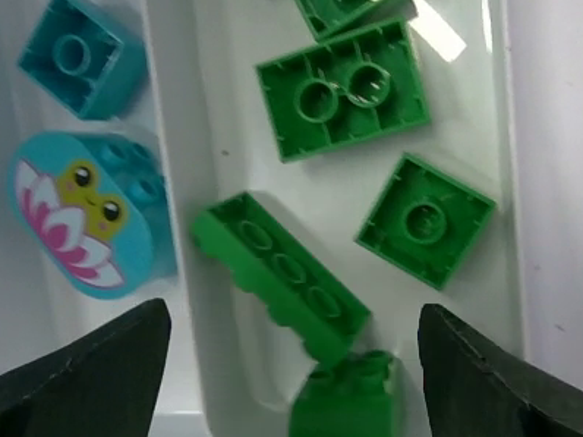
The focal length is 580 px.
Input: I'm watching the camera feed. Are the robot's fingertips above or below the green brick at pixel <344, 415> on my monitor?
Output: above
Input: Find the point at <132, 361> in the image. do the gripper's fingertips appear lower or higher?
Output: higher
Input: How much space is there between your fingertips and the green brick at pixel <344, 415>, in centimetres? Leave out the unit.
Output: 4.5
